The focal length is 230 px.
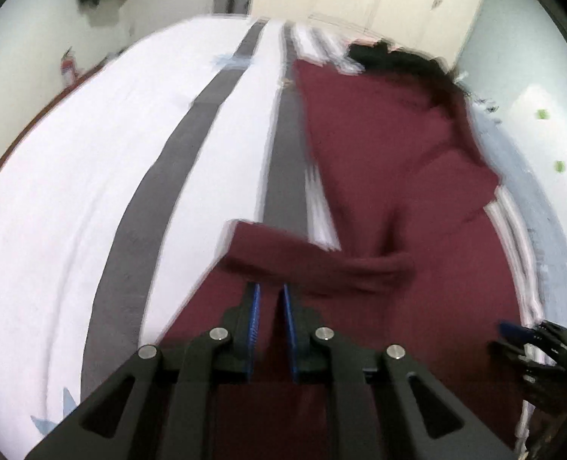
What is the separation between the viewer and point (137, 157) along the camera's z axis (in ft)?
0.607

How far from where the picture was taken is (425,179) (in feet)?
0.748

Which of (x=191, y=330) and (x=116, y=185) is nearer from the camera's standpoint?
(x=191, y=330)

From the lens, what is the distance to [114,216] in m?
0.149

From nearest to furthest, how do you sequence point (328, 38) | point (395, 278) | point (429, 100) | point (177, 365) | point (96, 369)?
point (177, 365)
point (96, 369)
point (395, 278)
point (429, 100)
point (328, 38)

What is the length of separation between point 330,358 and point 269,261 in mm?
77

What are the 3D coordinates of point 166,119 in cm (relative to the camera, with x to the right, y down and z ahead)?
(-13.3, -12.8, 22.3)

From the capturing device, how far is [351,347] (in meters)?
0.072

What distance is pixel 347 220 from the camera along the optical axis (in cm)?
18.0

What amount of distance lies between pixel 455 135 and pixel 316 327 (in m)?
0.424

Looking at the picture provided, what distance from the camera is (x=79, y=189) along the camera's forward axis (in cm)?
15.3

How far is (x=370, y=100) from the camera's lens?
31.8 cm

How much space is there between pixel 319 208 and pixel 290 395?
0.138 m

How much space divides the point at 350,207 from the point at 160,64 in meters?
0.439

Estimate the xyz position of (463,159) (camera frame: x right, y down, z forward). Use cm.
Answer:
(29.3, -11.2, 28.3)

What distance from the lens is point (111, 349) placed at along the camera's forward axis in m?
0.099

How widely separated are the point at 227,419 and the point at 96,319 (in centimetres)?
10.2

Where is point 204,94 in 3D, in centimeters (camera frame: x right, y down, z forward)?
(-10.4, -18.4, 26.4)

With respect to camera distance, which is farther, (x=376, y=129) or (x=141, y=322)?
(x=376, y=129)

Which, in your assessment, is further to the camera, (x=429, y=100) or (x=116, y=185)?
(x=429, y=100)

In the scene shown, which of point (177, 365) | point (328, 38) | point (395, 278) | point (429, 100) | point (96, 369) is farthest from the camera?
point (328, 38)

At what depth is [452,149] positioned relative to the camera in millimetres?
288

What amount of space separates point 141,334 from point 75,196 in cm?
14.6
